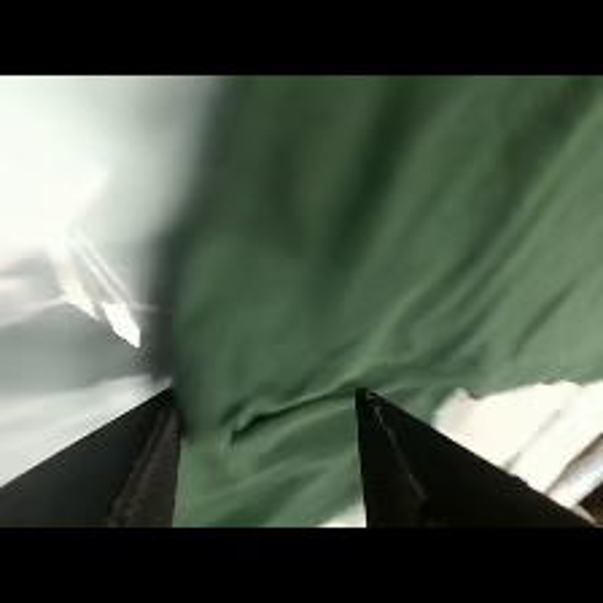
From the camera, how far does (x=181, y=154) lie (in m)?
0.128

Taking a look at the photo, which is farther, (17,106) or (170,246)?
(170,246)

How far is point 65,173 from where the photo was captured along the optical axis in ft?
0.378

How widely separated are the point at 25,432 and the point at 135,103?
83 millimetres

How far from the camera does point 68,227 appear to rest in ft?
0.403

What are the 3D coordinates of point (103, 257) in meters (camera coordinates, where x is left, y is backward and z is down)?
(0.036, -0.133, -0.011)

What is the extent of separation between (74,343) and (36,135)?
0.169 feet

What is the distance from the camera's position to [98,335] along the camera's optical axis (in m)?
0.146

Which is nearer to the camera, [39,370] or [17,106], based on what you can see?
[17,106]

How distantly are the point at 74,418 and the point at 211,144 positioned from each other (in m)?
0.076

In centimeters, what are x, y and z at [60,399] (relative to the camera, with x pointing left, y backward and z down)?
(5.2, -15.2, 2.1)

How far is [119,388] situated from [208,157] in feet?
0.213

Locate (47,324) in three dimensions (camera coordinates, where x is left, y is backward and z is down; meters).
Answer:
(0.049, -0.135, 0.003)

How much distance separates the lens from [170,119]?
0.121 metres

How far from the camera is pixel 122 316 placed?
5.79 inches

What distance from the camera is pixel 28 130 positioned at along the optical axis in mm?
106

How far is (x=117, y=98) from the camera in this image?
0.112 meters

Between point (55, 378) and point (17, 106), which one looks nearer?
point (17, 106)

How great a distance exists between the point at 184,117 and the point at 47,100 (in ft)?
0.088

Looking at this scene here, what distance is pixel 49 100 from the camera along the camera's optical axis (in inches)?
4.12

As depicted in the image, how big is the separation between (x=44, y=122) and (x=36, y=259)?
0.092 feet
